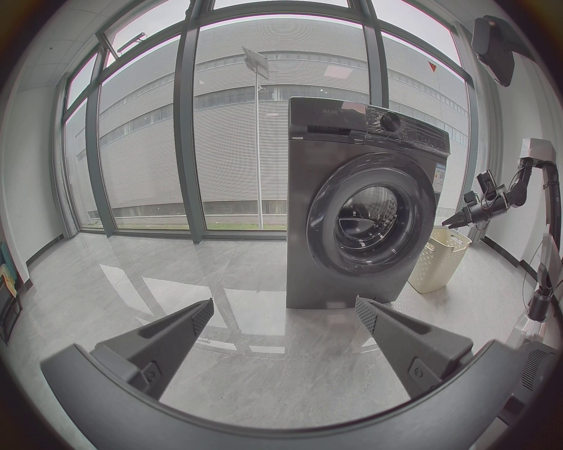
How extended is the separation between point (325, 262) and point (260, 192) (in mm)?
848

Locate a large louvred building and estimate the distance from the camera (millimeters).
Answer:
(235,153), 1083 millimeters

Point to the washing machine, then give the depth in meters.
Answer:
(364, 211), 0.470 meters

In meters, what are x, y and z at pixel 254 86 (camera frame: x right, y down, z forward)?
(-0.193, -1.010, 0.861)

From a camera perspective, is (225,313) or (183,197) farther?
(183,197)

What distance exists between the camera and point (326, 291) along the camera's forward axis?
609 mm

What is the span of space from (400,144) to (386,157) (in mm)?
64

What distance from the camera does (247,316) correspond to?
64.6 centimetres

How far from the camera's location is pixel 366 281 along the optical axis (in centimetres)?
57.6

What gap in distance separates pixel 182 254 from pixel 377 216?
51.86 inches

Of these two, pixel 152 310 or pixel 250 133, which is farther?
pixel 250 133

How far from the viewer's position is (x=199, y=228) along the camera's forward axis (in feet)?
4.098

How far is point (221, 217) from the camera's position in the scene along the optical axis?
4.346 ft

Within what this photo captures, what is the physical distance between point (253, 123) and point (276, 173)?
1.383 ft

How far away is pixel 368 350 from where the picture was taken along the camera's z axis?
0.456m

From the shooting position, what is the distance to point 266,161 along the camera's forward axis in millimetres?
1106

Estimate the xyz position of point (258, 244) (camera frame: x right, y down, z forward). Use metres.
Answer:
(-0.192, 0.165, 1.258)

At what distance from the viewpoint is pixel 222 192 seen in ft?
4.016
